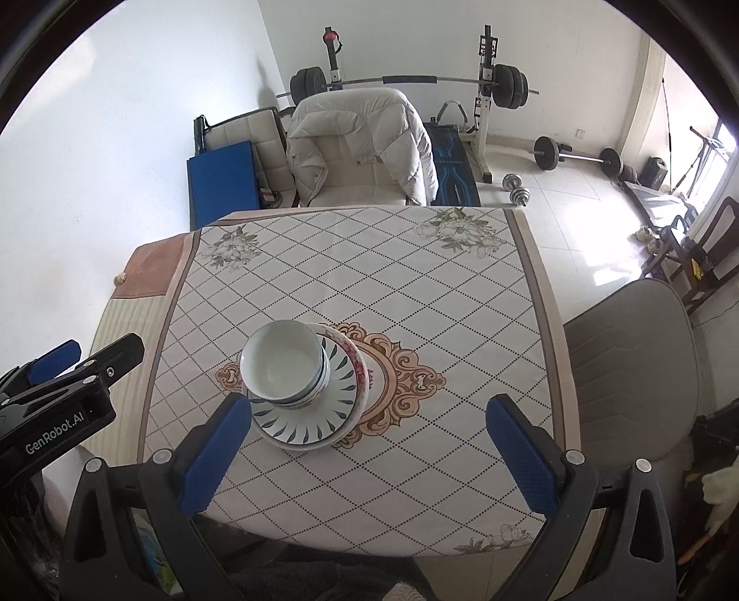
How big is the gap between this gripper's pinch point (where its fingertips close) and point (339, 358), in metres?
0.321

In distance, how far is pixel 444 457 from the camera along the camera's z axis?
380 millimetres

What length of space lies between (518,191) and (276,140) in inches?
56.60

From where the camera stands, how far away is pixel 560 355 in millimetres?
421

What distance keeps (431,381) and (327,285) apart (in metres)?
0.268

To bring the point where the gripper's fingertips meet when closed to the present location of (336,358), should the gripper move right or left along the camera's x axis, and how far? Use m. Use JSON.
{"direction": "left", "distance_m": 0.051}

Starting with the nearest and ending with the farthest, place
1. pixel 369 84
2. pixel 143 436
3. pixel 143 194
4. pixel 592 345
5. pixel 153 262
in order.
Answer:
1. pixel 143 436
2. pixel 592 345
3. pixel 153 262
4. pixel 143 194
5. pixel 369 84

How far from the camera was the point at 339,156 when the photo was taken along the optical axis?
1036mm

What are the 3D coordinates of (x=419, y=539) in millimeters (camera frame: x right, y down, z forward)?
(78, 336, 322)

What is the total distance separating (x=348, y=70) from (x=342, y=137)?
1213mm

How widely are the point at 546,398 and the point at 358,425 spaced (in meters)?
0.316

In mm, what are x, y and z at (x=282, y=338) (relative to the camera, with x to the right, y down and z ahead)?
(-119, 33, 388)

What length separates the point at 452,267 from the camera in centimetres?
53.6

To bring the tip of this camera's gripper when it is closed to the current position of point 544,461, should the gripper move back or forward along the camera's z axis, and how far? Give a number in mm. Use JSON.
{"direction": "back", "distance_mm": 58}

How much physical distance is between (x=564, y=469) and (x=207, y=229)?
0.875 metres

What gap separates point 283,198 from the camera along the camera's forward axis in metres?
1.200

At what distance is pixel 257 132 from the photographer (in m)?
0.978

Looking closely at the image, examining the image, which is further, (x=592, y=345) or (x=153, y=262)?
(x=153, y=262)

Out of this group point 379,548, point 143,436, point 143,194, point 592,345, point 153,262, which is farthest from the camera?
point 143,194

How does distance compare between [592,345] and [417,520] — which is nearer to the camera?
[417,520]

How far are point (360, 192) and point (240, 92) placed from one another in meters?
1.072

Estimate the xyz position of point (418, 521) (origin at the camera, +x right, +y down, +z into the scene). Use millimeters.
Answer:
(76, 307, 337)

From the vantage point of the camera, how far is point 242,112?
4.118 feet

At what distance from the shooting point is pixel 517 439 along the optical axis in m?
0.088

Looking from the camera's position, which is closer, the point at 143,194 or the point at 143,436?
the point at 143,436

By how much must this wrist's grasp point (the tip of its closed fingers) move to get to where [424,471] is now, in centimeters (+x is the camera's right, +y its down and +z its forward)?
(8.4, 19.8, 24.6)

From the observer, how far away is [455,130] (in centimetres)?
171.3
